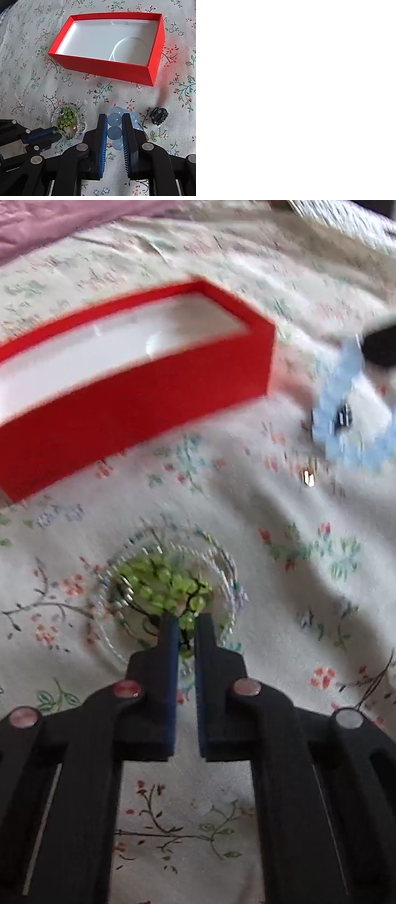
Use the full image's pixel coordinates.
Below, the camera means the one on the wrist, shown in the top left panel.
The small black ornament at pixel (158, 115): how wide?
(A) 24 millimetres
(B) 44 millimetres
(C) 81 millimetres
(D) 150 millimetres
A
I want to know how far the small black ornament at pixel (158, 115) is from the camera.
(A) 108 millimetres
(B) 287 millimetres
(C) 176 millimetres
C
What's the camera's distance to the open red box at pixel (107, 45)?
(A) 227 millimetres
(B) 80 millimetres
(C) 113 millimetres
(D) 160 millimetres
A
